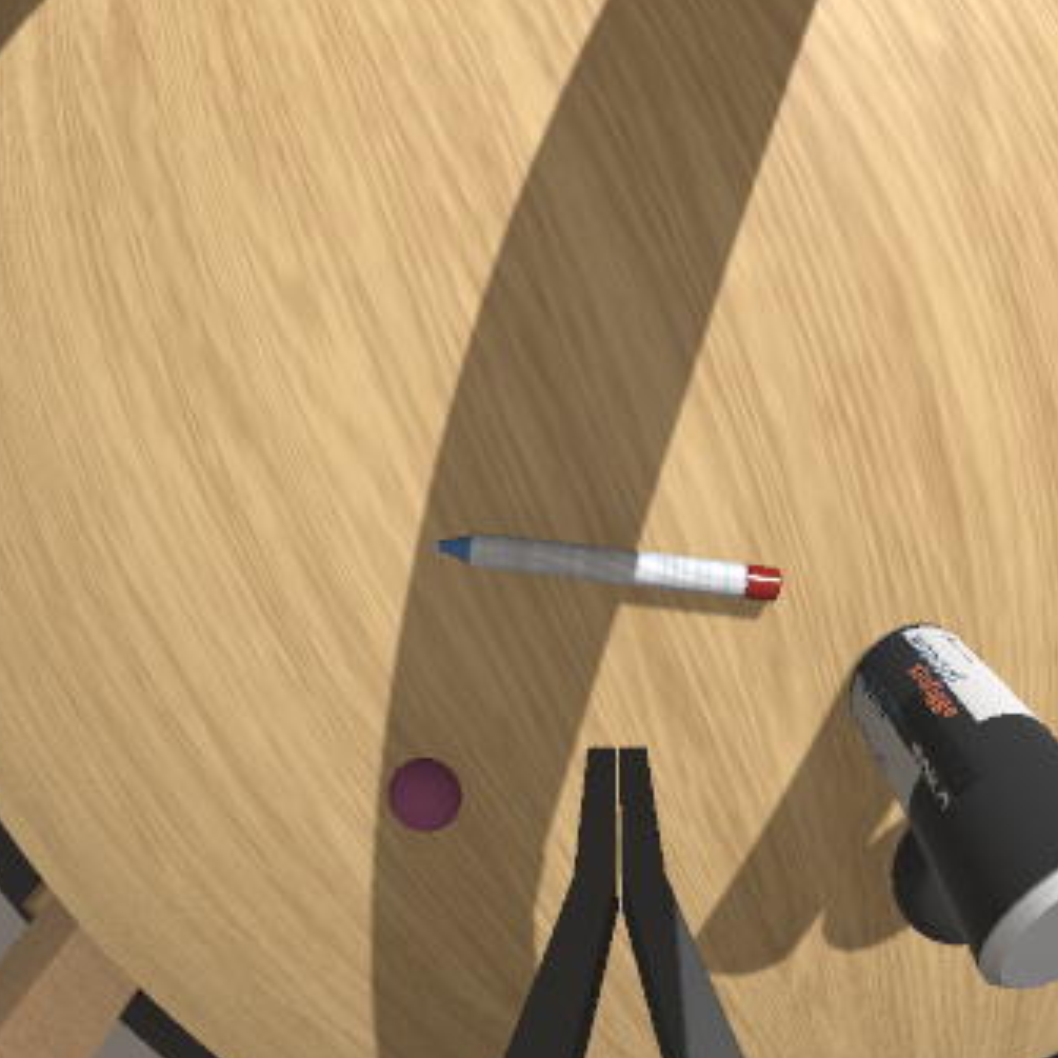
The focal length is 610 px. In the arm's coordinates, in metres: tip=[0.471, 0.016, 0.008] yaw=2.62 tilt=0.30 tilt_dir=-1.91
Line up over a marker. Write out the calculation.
Marker: at (614, 566)
Where the gripper would land: (628, 604)
Offset right in the image ≈ -0.005 m
Offset up in the image ≈ 0.018 m
Image right, in the arm's axes = (cos(yaw), sin(yaw)) = (cos(2.62), sin(2.62)) = (-0.867, 0.498)
Image up, in the arm's axes = (-sin(yaw), cos(yaw)) = (-0.498, -0.867)
Move = offset right · image right + offset up · image up = -0.005 · (-0.867, 0.498) + 0.018 · (-0.498, -0.867) = (-0.005, -0.018) m
Target = tip + move = (0.471, 0.016) + (-0.005, -0.018) = (0.466, -0.002) m
Distance to move = √((-0.005)² + (-0.018)²) = 0.019 m
Lined up already (within 0.02 m)? 0.019 < 0.02, so yes
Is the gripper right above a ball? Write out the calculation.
Ball: at (424, 794)
Where the gripper would land: (628, 604)
Offset right in the image ≈ -0.079 m
Offset up in the image ≈ -0.070 m
Image right, in the arm's axes = (cos(yaw), sin(yaw)) = (cos(2.62), sin(2.62)) = (-0.867, 0.498)
Image up, in the arm's axes = (-sin(yaw), cos(yaw)) = (-0.498, -0.867)
Move = offset right · image right + offset up · image up = -0.079 · (-0.867, 0.498) + (-0.070) · (-0.498, -0.867) = (0.103, 0.021) m
Target = tip + move = (0.471, 0.016) + (0.103, 0.021) = (0.574, 0.037) m
Distance to move = √(0.103² + 0.021²) = 0.105 m
Lined up (within 0.02 m)? 0.105 ≥ 0.02, so no
